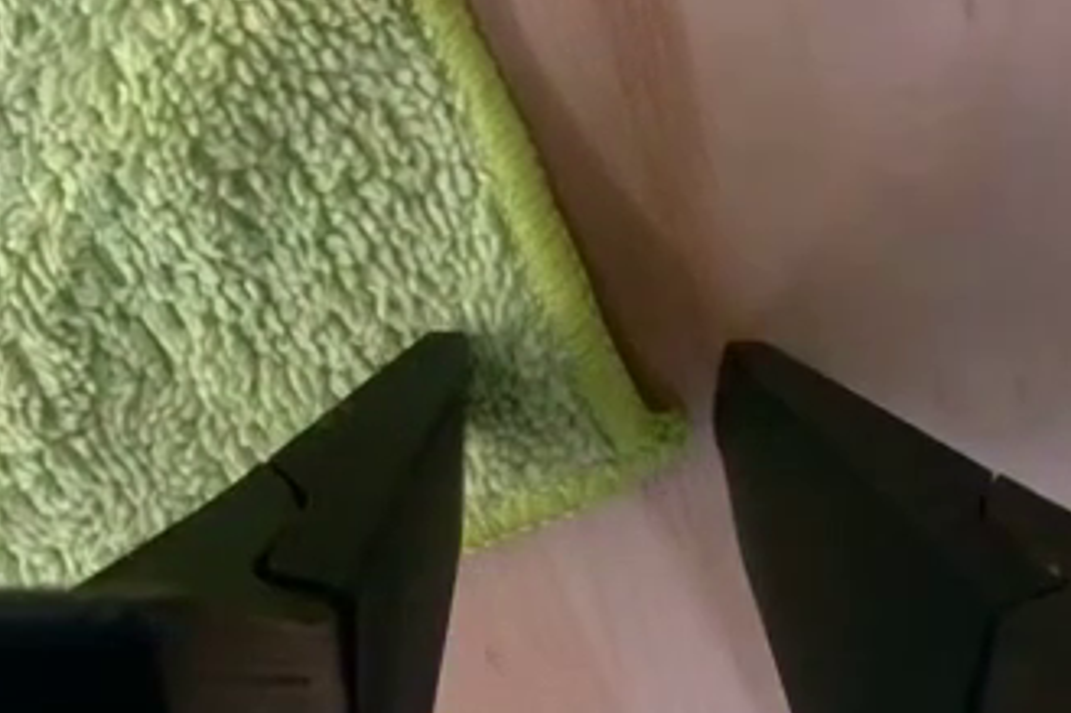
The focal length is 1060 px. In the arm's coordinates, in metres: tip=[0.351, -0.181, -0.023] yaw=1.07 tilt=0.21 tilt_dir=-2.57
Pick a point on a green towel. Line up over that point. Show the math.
Green towel: at (1, 157)
Spot straight below the gripper: (617, 388)
Gap right in the picture ≈ -0.061 m
Gap up in the picture ≈ 0.025 m
Picture right, in the arm's axes = (cos(yaw), sin(yaw)) = (cos(1.07), sin(1.07)) = (0.480, 0.877)
Picture up, in the arm's axes = (-sin(yaw), cos(yaw)) = (-0.877, 0.480)
Move = gap right × picture right + gap up × picture up = -0.061 × (0.480, 0.877) + 0.025 × (-0.877, 0.480) = (-0.051, -0.041) m
New position = tip + move = (0.351, -0.181) + (-0.051, -0.041) = (0.300, -0.222) m
Length of the move = √((-0.051)² + (-0.041)²) = 0.065 m
Lined up to begin with (within 0.02 m)? 0.065 ≥ 0.02, so no
